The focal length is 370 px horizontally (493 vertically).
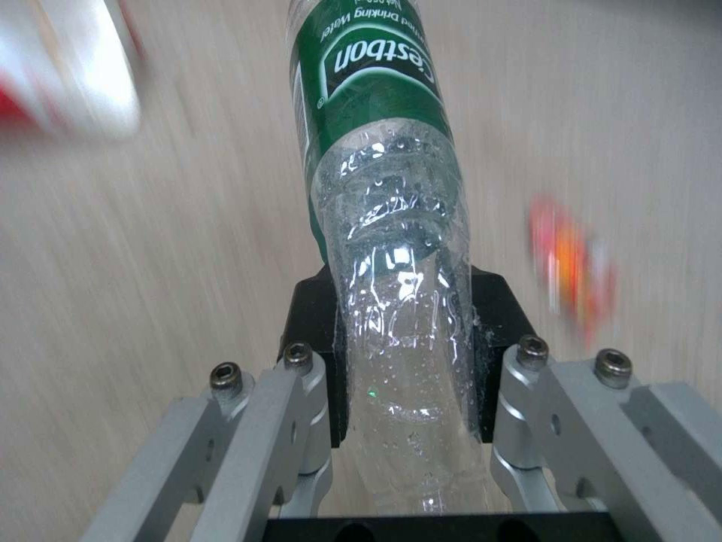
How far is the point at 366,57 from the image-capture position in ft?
0.358

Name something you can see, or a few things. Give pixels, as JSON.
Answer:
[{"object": "clear green-labelled bottle", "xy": [383, 189]}]

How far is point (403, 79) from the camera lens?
0.107m
